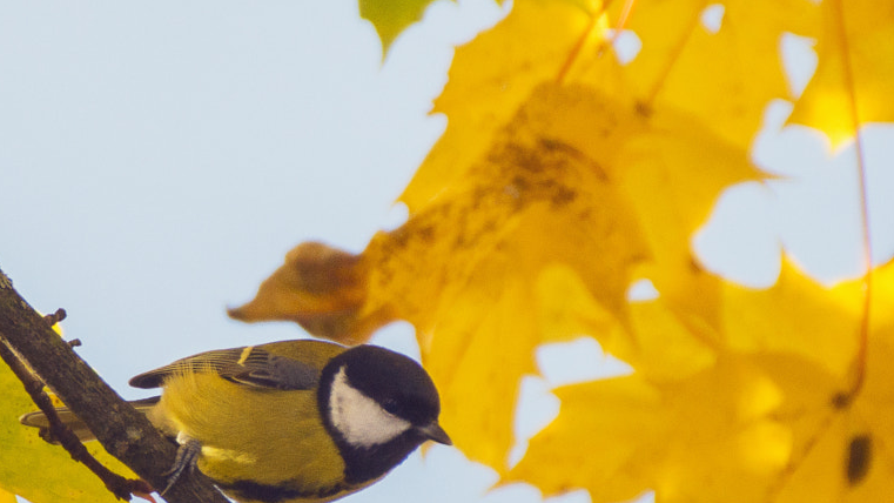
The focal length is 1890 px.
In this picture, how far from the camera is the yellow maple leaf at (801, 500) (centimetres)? 48.1 centimetres.
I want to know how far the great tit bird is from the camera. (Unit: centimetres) 61.1 centimetres.
